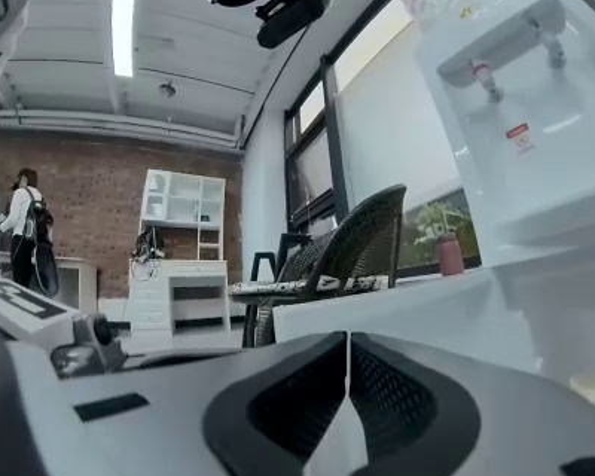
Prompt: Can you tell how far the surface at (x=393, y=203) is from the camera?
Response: 45.1 cm

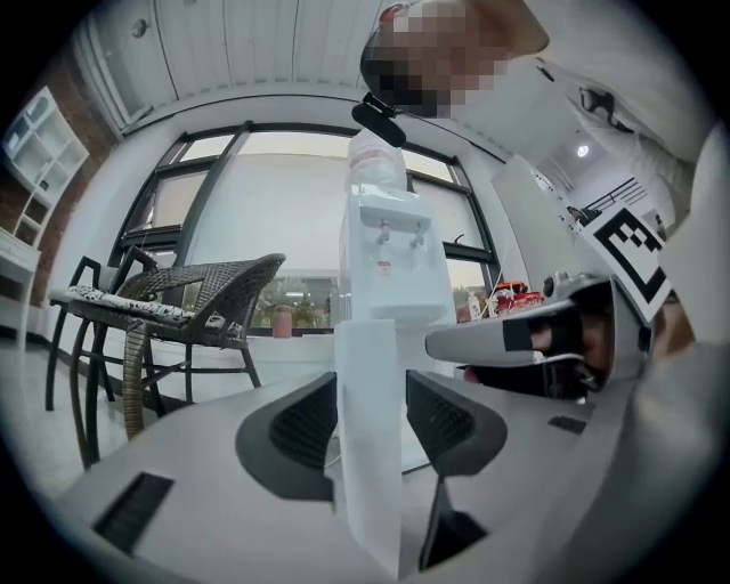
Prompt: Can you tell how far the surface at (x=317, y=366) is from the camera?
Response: 63.4 cm

